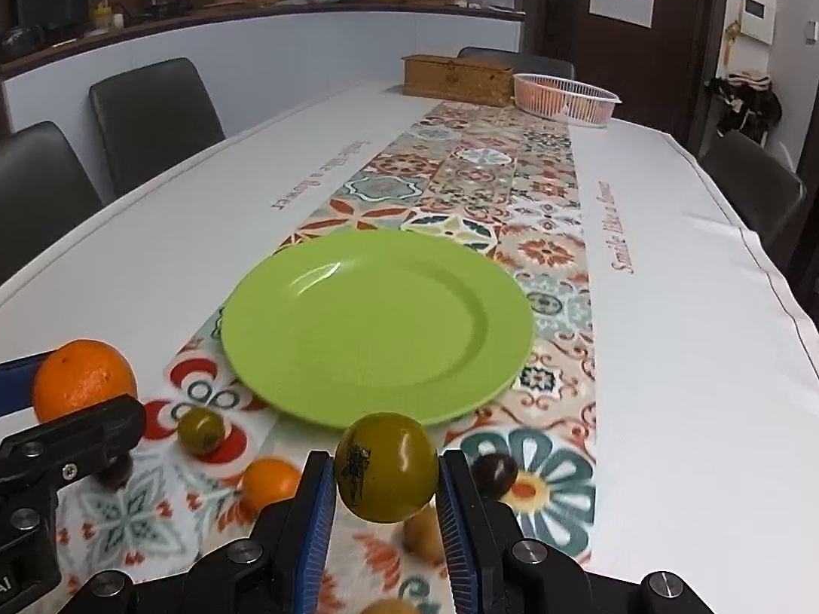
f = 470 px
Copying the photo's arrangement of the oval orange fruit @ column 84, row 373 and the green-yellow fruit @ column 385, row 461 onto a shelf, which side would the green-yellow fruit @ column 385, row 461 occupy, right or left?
right

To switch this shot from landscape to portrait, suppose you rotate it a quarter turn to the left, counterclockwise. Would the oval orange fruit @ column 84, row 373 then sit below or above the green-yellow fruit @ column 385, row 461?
below

